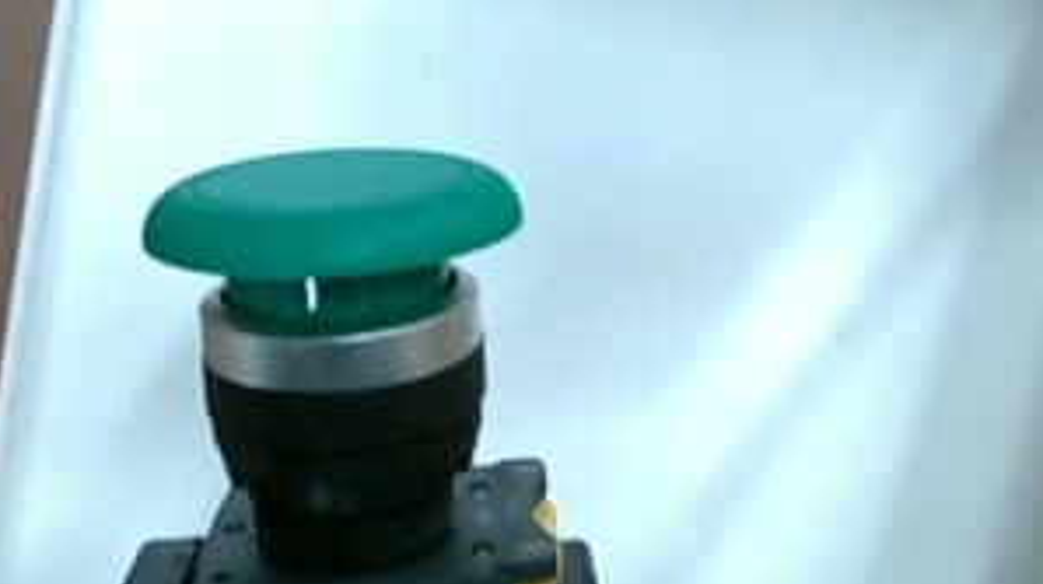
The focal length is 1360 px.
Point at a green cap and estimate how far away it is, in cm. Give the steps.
Position in the image: (323, 239)
Endpoints: (145, 243), (491, 243)
Span in the image = 491 - 145 = 346 px
Real span: about 3.5 cm
Distance = focal length * real span / span in the image = 1360 * 3.5 / 346 = 13.8 cm
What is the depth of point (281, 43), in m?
0.215
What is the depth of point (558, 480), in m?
0.239
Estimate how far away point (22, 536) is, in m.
0.215
